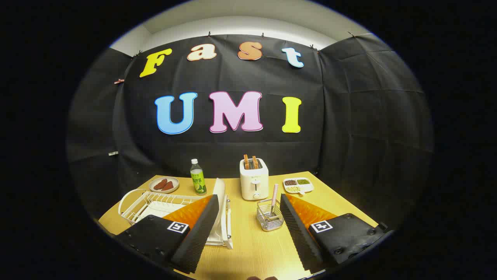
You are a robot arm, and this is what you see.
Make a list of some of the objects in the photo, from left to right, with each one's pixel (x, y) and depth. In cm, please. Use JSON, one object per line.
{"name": "colorful foam letter", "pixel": [165, 124], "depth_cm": 70.5}
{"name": "green bottle", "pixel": [196, 172], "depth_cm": 53.2}
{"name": "colorful foam letter", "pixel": [223, 105], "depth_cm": 76.7}
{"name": "colorful foam letter", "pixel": [249, 50], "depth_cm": 71.7}
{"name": "white toaster", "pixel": [254, 182], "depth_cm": 48.4}
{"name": "wire mesh basket", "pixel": [268, 221], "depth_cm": 31.6}
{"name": "colorful foam letter", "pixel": [291, 125], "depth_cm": 89.2}
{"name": "colorful foam letter", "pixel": [292, 55], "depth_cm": 78.2}
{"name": "white divided plate", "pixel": [309, 187], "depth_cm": 57.9}

